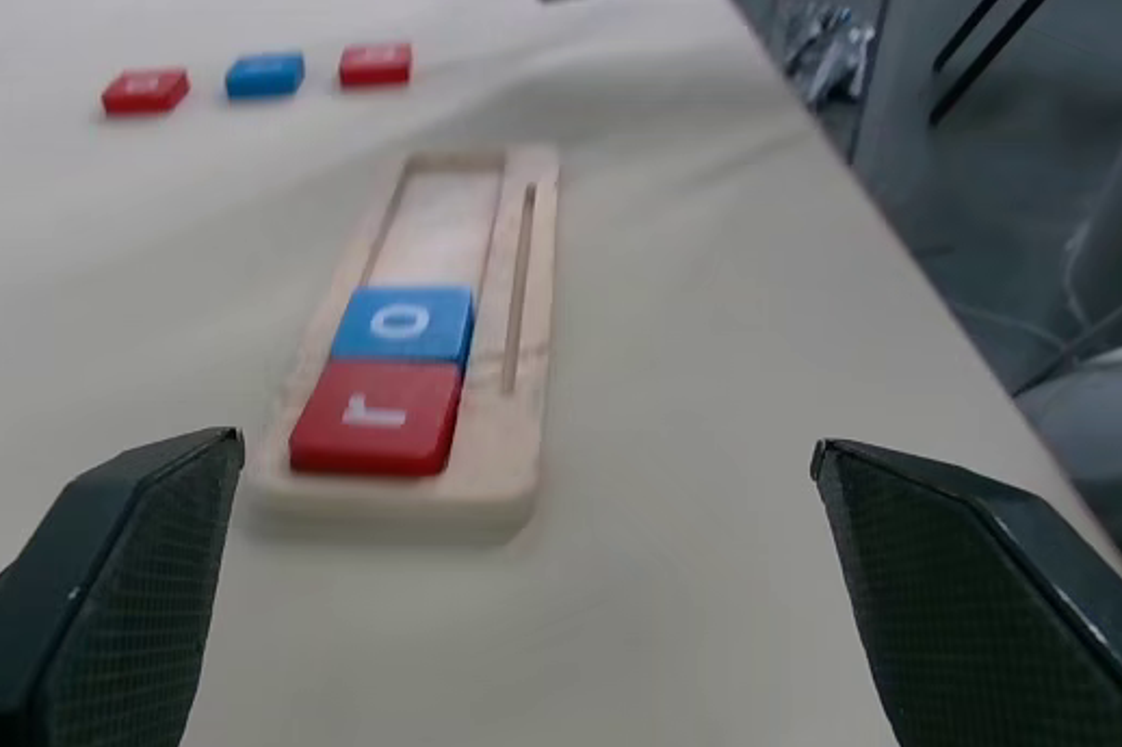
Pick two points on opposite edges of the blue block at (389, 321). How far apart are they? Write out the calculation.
Physical size ≈ 3.2 cm
Endpoints: (343, 318), (470, 328)
Size in the image = sqrt((470 - 343)^2 + (328 - 318)^2) = 127 px
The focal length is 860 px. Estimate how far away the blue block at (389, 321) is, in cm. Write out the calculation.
Distance = focal length * physical size / size in the image = 860 * 3.2 / 127 = 21.7 cm
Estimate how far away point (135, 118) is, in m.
0.375
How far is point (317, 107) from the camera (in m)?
0.369
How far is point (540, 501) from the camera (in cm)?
17.6
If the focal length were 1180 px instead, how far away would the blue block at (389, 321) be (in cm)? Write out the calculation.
Distance = focal length * physical size / size in the image = 1180 * 3.2 / 127 = 29.7 cm
